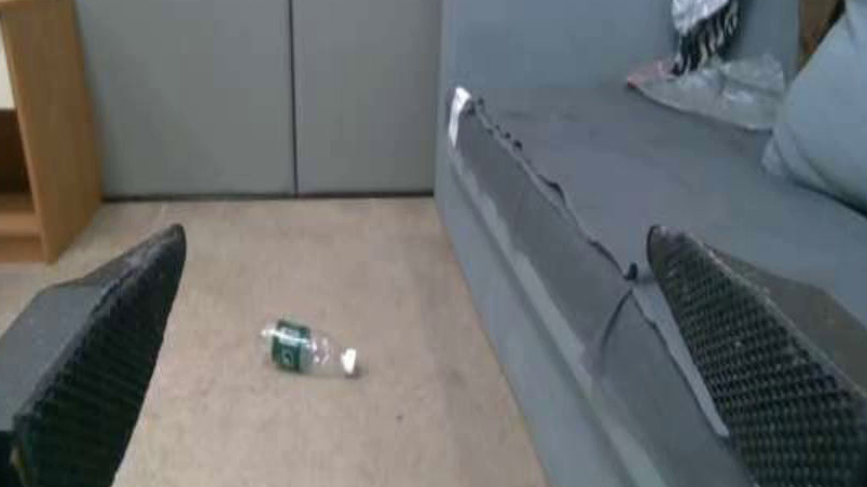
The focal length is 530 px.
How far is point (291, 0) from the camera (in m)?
1.50
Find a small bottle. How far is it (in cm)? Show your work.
Location: (299, 349)
Endpoints: (263, 340), (356, 363)
Apparent size = sqrt((356 - 263)^2 + (363 - 340)^2) = 96 px
Actual size ≈ 17.9 cm
Distance = focal length * actual size / apparent size = 530 * 17.9 / 96 = 98.8 cm
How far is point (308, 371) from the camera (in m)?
0.99
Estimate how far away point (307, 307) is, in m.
1.16
